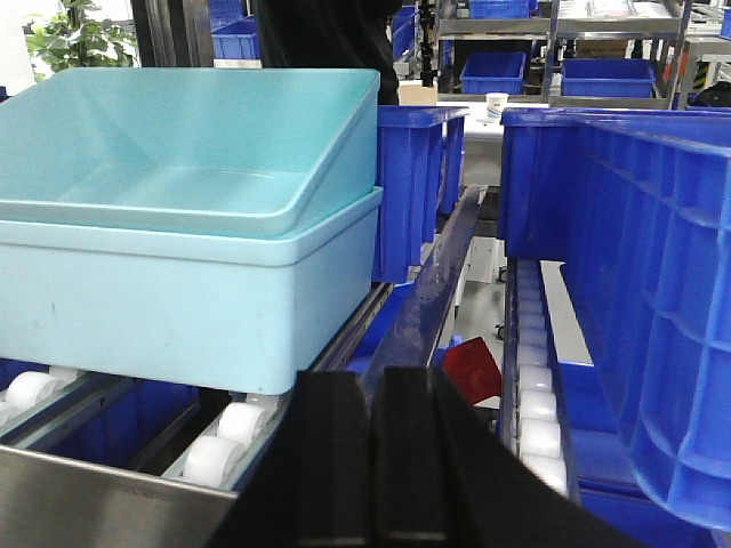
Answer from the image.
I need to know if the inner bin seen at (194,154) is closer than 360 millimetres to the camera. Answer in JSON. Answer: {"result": false}
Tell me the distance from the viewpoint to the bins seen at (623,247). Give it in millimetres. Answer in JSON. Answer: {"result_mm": 356}
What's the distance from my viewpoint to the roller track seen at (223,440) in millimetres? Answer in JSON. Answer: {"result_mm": 328}
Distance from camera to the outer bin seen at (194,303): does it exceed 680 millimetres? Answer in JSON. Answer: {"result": false}
